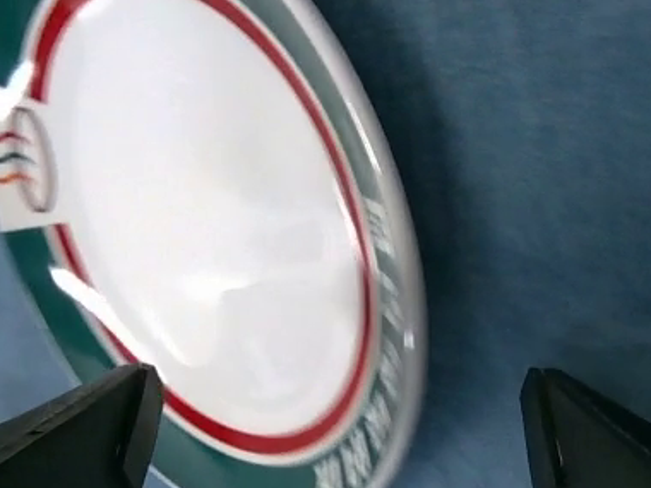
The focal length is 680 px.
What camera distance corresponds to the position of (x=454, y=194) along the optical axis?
0.149 m

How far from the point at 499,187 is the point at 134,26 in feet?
0.388

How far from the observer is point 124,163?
22.9cm

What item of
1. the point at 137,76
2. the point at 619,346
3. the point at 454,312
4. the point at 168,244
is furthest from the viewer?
the point at 168,244

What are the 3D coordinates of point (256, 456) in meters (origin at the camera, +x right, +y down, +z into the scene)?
(-0.024, 0.073, 0.226)

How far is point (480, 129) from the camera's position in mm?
141

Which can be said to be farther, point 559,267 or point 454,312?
point 454,312

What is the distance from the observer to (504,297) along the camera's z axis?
15.0cm

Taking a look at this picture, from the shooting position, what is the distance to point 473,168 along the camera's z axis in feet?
0.474

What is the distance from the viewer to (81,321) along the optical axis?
0.276 metres

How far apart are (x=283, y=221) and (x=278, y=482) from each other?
0.089 meters

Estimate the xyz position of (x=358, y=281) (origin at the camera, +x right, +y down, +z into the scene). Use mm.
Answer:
(9, 10, 172)

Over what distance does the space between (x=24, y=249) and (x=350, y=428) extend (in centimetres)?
16.3

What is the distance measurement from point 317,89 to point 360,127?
0.023 m

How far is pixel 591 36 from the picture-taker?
120 mm

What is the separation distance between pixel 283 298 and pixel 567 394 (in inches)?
3.74

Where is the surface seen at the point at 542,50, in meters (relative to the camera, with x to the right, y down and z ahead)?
(0.041, -0.036, 0.127)

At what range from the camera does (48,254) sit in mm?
274

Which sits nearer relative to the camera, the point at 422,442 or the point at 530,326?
the point at 530,326

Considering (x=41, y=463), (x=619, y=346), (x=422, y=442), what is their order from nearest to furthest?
(x=41, y=463) < (x=619, y=346) < (x=422, y=442)

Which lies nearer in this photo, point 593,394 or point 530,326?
point 593,394

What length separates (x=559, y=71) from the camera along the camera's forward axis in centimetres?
12.6
